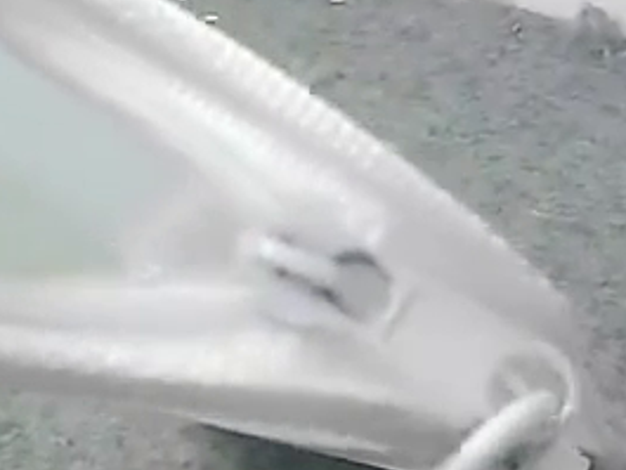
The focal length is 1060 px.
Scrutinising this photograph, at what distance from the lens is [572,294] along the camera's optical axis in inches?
12.76

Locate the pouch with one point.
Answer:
(15, 220)

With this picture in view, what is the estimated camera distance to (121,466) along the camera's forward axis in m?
0.294

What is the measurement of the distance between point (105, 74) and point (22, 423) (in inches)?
8.31

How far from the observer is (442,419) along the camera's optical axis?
0.390 feet

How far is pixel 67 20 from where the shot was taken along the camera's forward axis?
124 millimetres

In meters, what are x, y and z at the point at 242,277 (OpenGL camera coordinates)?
(-0.008, -0.005, -0.122)

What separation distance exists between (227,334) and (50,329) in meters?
0.019

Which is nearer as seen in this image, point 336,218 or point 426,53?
point 336,218

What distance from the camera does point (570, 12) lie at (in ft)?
1.583

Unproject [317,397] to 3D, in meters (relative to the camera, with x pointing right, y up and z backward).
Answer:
(0.000, -0.018, -0.118)

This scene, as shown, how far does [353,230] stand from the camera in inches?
4.71

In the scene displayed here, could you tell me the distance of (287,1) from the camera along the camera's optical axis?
21.28 inches

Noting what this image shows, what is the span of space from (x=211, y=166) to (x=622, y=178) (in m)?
0.278

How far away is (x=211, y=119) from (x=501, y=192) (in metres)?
0.265

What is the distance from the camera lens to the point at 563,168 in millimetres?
384
